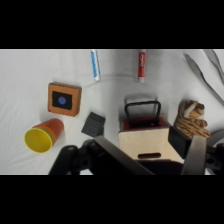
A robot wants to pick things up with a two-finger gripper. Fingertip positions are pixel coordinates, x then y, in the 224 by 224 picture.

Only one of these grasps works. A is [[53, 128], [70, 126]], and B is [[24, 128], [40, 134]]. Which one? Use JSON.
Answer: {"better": "B", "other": "finger_hits_object"}

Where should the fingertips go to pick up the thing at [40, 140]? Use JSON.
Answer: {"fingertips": [[32, 125], [54, 146]]}

